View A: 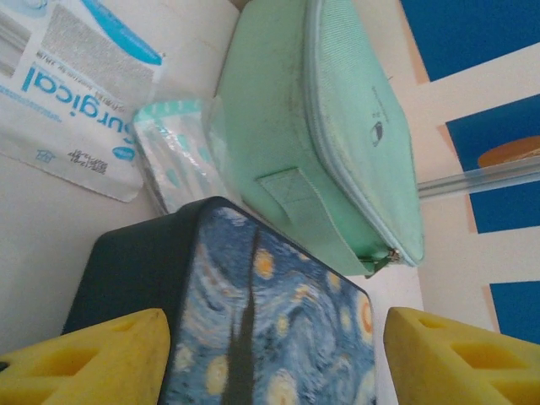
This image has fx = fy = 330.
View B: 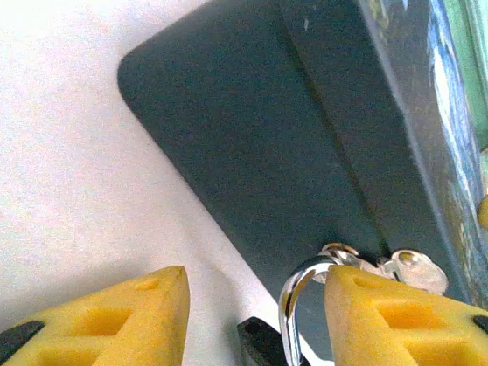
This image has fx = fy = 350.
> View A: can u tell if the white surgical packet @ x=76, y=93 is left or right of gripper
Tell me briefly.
Easy: left.
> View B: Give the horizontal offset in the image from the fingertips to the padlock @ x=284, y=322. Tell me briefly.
0.9 centimetres to the right or so.
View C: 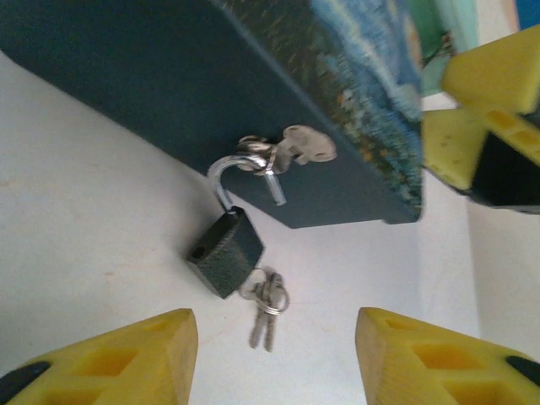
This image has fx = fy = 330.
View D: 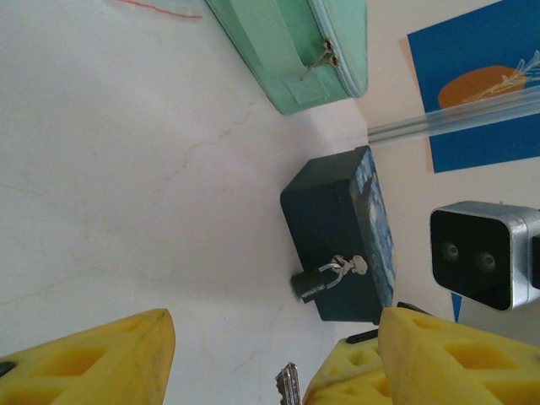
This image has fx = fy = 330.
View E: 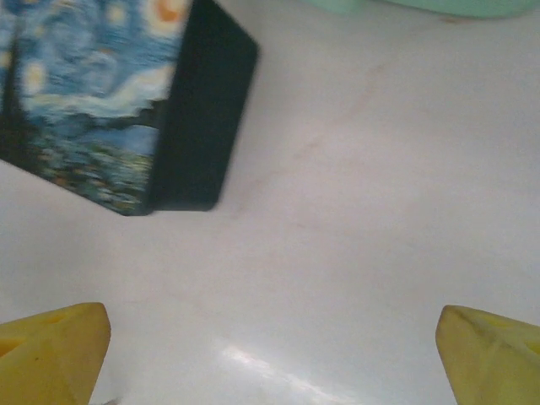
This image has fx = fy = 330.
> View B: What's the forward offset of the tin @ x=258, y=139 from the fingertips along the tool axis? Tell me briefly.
About 1.2 centimetres.
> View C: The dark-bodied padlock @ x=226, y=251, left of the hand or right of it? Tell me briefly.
My answer: left.
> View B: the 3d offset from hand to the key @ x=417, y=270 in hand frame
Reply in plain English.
4.4 centimetres to the right, 0.3 centimetres up and 0.2 centimetres forward in the gripper frame.
